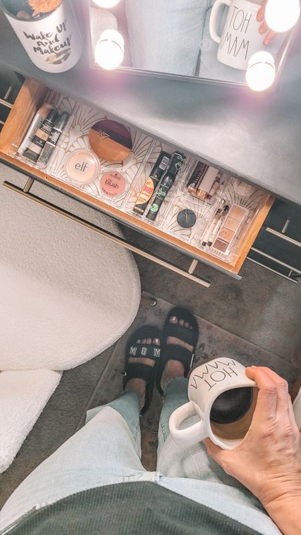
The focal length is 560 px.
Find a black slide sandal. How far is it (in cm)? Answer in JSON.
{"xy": [176, 348], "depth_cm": 127.6}
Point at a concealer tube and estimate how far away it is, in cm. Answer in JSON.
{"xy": [152, 182], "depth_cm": 88.9}
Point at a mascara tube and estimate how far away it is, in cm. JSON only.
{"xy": [166, 184], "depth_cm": 88.6}
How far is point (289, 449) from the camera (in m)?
0.81
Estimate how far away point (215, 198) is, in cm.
89.9
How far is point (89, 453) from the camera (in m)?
0.86
